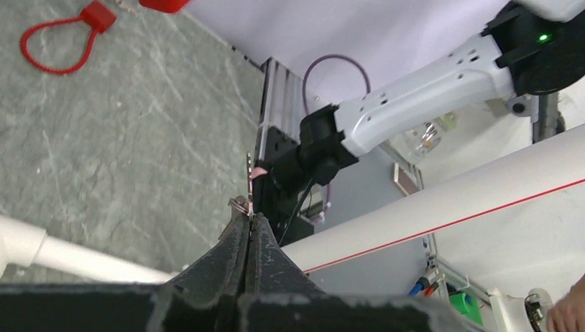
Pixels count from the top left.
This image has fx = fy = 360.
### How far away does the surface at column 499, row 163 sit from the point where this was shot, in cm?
Roughly 19.1 centimetres.

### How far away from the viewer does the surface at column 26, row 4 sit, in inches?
Estimated at 16.0 inches.

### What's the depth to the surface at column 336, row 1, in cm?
About 66.7 centimetres.

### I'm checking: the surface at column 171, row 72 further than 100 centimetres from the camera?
No.

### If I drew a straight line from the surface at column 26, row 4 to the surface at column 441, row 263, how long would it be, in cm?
Roughly 89.1 centimetres in a straight line.

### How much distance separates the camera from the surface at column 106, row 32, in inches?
About 18.7 inches from the camera.

